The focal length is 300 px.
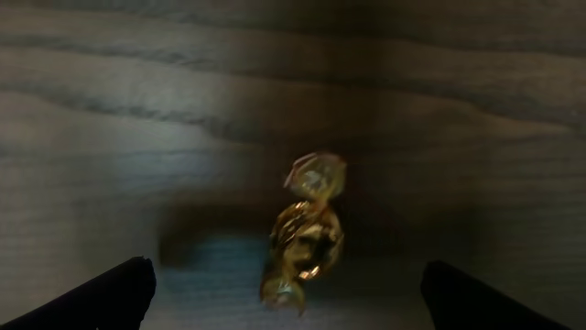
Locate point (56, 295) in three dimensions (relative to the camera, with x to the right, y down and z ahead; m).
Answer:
(-0.087, 0.048, 0.111)

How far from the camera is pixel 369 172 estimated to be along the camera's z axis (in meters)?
0.10

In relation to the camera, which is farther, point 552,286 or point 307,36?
point 552,286

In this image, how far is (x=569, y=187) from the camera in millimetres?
108

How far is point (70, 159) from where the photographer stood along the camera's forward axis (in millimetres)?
100

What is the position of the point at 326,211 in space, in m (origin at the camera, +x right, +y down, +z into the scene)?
(0.012, 0.014, 0.099)

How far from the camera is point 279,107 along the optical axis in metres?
0.10

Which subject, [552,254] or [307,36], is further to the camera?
[552,254]

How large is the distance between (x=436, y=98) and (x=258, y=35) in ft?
0.20

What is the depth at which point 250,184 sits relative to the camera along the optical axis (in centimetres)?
10.4

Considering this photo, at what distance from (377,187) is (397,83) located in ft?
0.12

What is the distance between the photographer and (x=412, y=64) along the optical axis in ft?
0.32

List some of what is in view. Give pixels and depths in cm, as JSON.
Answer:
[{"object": "gold candy", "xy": [307, 229], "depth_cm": 9.8}]

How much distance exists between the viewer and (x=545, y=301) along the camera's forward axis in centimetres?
11.9

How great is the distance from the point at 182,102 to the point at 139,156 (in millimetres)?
24

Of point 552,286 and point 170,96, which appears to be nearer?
point 170,96

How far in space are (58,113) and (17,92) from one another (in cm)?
1.3

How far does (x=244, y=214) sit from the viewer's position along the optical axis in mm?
106
